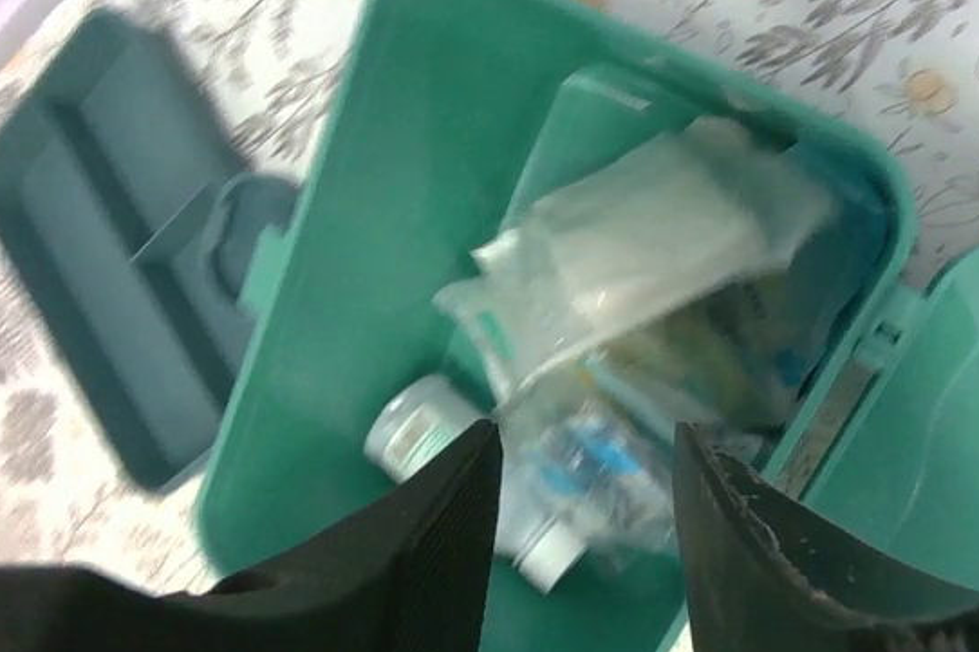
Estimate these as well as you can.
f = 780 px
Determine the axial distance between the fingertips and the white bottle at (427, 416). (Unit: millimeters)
101mm
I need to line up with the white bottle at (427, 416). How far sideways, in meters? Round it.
0.07m to the left
